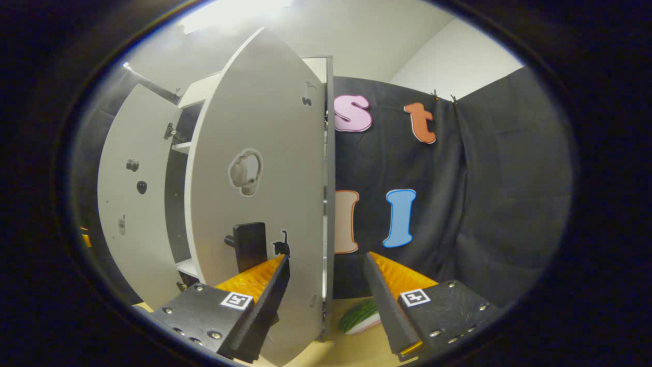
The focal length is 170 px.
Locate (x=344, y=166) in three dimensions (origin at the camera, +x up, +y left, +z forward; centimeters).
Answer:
(8.3, -8.0, 72.5)

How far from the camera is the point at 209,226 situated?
0.325 ft

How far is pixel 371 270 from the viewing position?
0.381 feet

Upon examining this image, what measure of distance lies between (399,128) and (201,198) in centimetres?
87.0

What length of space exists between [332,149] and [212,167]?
26.6cm

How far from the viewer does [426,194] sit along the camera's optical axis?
74.5cm

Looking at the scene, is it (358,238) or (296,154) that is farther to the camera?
(358,238)

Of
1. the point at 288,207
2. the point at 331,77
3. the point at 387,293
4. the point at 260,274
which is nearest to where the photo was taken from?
the point at 387,293

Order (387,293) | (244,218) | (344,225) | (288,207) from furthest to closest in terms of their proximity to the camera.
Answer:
(344,225), (288,207), (244,218), (387,293)

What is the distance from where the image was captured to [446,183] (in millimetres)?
743

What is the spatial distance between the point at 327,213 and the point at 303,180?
105mm

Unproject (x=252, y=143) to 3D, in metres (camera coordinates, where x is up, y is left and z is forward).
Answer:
(0.046, 0.074, 0.153)

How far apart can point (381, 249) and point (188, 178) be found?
2.722ft

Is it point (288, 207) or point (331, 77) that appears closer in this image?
point (288, 207)

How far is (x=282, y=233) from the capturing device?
0.198 meters

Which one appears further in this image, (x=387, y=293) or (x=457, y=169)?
(x=457, y=169)

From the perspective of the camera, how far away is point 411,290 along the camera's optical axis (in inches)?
2.79

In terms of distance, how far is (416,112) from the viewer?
2.515 ft

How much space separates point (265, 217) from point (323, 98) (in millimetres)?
340

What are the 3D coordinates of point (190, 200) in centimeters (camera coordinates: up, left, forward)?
(-1.3, 9.2, 8.6)

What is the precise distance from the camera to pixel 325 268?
32.0cm

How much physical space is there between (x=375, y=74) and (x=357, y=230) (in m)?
2.233

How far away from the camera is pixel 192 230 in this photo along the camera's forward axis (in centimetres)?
8.4
